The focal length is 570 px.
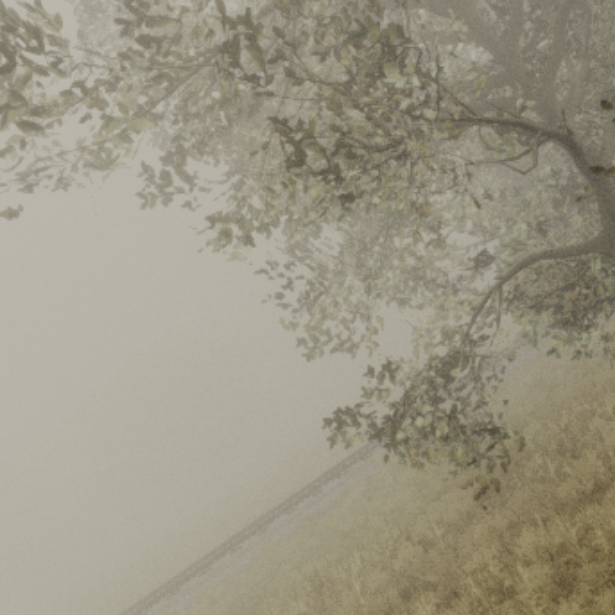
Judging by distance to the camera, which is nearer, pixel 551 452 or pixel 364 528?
pixel 551 452

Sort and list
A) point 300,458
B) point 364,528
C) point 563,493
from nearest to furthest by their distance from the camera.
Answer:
1. point 563,493
2. point 364,528
3. point 300,458

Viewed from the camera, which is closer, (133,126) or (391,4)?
(133,126)

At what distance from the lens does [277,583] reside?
48.0 feet

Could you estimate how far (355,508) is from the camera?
15.9 meters

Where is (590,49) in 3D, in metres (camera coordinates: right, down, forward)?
(4.91, -4.47, 9.08)

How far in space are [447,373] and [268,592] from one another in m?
7.72

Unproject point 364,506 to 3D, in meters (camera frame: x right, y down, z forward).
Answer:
(1.79, 5.73, 16.74)

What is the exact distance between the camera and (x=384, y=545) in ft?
36.3

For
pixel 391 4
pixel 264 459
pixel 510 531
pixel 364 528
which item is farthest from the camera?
pixel 264 459

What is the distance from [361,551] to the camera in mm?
12772

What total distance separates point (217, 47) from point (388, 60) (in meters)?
1.79

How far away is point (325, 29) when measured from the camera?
6.28 metres

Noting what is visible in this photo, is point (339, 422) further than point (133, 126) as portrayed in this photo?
Yes

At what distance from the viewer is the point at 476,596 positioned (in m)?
7.52

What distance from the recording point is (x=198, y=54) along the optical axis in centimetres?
808

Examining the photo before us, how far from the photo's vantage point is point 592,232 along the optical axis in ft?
39.7
